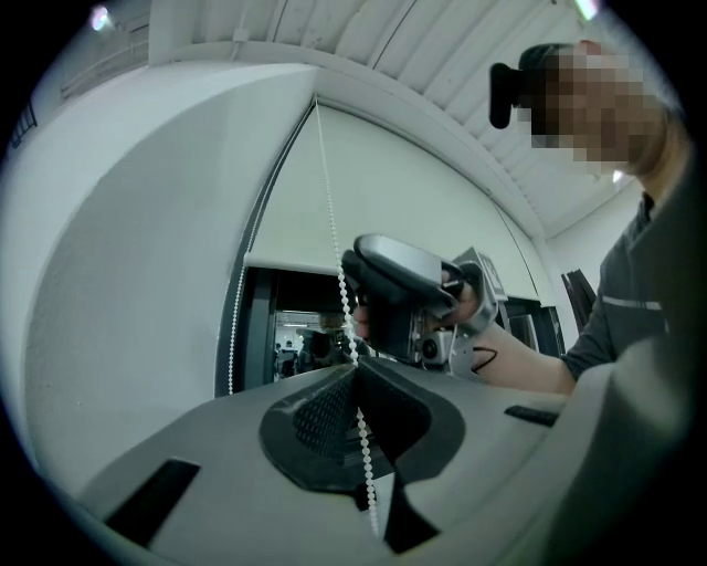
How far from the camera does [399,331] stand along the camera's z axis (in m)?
0.167

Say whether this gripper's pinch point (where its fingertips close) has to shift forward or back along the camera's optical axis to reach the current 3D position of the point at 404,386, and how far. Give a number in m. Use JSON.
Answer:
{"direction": "back", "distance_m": 0.043}

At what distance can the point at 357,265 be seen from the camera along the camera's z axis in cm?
15.1

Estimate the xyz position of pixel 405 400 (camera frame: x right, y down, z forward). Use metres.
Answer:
(0.023, 0.052, 0.062)

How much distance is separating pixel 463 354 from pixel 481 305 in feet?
0.164

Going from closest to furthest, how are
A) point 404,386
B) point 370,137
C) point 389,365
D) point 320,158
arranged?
point 404,386 < point 389,365 < point 320,158 < point 370,137

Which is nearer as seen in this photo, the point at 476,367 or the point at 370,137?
the point at 476,367

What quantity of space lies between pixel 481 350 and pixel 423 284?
0.383ft

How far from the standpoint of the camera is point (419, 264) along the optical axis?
0.448 ft

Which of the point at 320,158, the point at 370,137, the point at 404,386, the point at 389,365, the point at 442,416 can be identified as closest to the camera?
the point at 442,416

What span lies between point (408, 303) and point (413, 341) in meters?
0.039

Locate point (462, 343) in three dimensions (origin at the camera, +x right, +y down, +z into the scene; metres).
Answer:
(0.105, 0.060, 0.140)

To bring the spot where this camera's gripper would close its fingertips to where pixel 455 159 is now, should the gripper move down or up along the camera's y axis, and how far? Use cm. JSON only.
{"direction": "up", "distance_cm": 94.4}

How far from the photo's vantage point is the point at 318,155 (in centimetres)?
40.5

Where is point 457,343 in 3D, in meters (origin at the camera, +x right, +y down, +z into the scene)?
(0.099, 0.059, 0.138)

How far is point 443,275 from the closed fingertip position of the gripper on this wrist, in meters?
0.102

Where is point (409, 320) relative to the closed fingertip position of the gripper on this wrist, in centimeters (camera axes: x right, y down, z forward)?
(4.9, -1.4, 5.4)

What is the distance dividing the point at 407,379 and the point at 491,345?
0.161m

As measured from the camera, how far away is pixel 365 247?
129 millimetres

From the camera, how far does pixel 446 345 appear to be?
13.5 cm

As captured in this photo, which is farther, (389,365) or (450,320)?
(450,320)

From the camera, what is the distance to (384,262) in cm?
13.0

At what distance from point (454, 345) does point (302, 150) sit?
553 mm

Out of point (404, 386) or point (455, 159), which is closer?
point (404, 386)

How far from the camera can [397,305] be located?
17.1 centimetres

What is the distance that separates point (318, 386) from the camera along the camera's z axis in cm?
6.8

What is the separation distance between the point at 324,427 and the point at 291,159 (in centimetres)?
50.1
